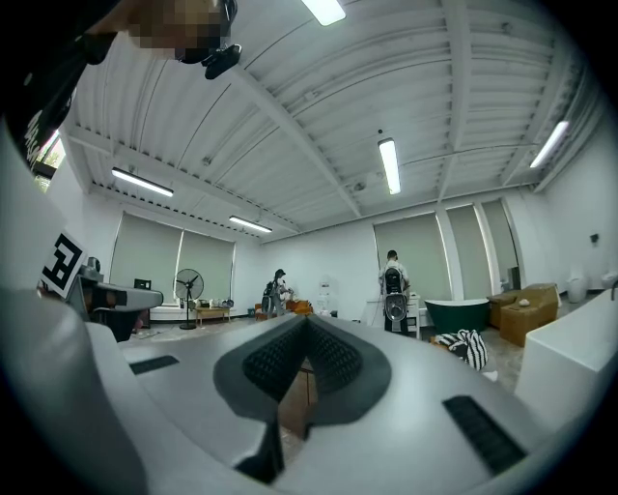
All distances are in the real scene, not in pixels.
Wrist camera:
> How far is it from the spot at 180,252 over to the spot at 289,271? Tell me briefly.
Best guess: 3.21 m.
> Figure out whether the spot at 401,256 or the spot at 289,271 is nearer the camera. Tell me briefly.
The spot at 401,256.
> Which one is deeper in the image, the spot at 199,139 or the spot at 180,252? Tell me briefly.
The spot at 180,252, by depth.
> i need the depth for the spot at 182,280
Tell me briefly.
Close to 2.67 m.
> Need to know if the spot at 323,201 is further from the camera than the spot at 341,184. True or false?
true
